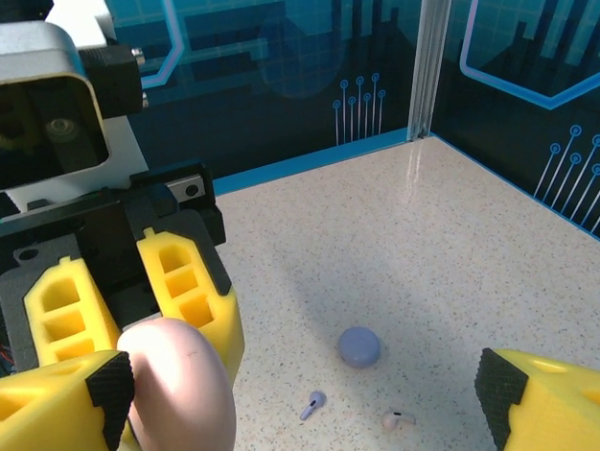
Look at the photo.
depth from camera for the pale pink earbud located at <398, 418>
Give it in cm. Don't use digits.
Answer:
thirty-eight centimetres
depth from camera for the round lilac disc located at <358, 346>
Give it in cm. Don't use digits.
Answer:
forty-three centimetres
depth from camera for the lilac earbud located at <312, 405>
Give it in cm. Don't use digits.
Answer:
thirty-nine centimetres
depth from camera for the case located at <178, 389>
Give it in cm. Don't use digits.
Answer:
nine centimetres
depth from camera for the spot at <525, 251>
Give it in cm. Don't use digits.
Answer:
fifty-six centimetres
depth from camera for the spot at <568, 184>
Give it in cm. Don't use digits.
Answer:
sixty-one centimetres
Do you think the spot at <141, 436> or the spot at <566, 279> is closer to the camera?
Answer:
the spot at <141, 436>
